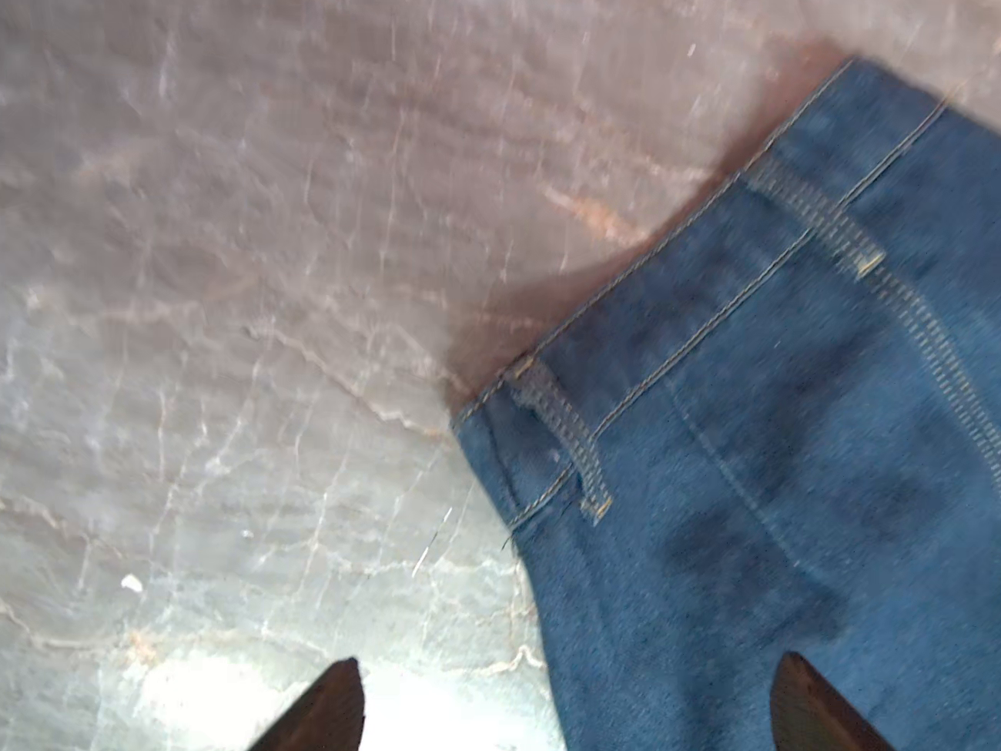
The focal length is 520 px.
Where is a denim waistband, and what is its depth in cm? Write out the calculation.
Location: (600, 359)
Edge pixels: (492, 498), (928, 93)
Size in the image = √((928 - 492)² + (498 - 93)²) = 595 px
True size ≈ 23.7 cm
Depth = focal length × true size / size in the image = 520 × 23.7 / 595 = 20.7 cm
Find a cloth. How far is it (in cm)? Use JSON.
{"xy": [892, 436], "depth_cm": 20.9}
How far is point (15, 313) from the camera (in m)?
0.160
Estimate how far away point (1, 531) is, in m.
0.157
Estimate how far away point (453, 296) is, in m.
0.196
